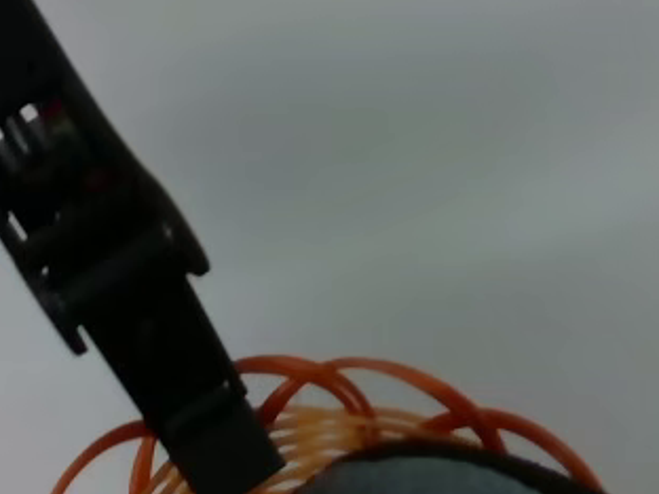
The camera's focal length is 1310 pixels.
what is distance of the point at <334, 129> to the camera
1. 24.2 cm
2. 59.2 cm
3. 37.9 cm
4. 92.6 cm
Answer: 3
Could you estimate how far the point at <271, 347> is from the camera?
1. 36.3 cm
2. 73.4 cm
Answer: 1
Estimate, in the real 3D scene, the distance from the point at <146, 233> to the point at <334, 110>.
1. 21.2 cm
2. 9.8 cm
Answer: 1
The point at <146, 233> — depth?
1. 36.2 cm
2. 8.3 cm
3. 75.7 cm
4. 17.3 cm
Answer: 4
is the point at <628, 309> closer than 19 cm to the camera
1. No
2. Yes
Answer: 1
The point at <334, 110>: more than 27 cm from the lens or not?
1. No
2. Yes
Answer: 2
